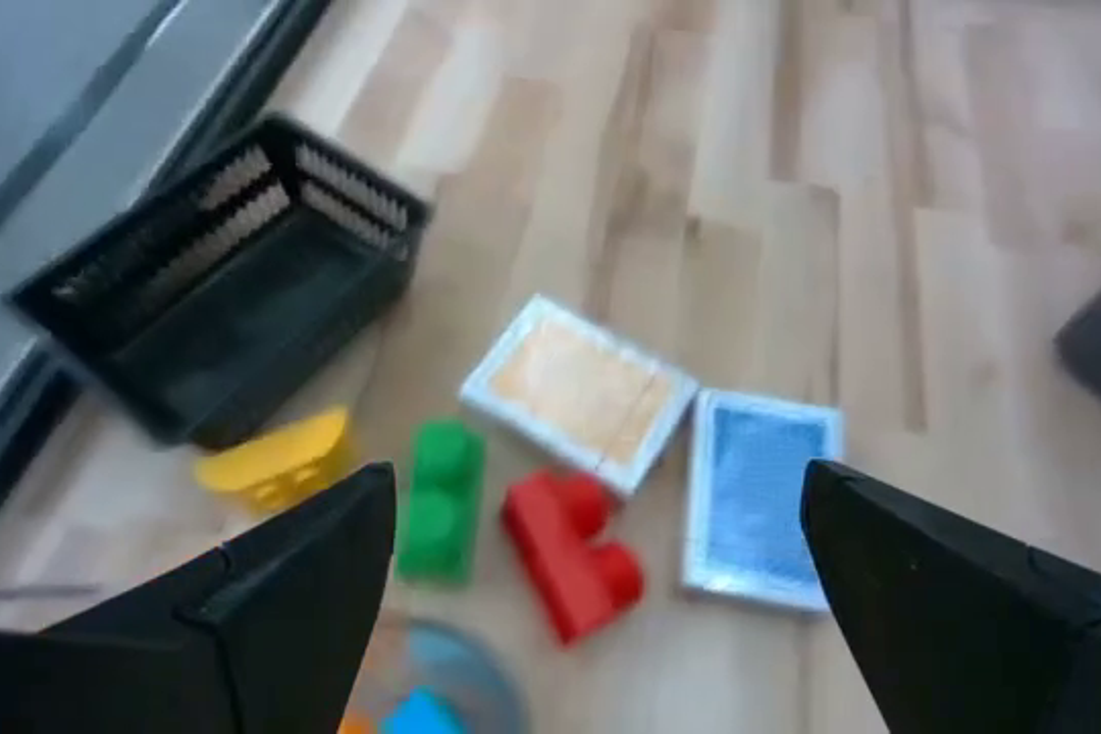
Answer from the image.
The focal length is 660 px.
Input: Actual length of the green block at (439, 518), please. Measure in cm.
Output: roughly 6.3 cm
